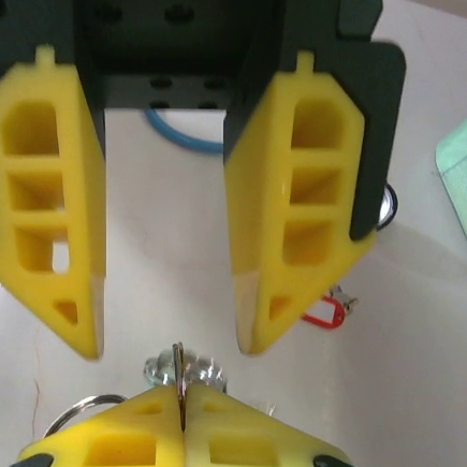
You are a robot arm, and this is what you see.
the red-tagged key at (321, 314) ahead of fingertips along the approach axis: 17.3 cm
the red-tagged key at (321, 314) horizontal side vs hand: right
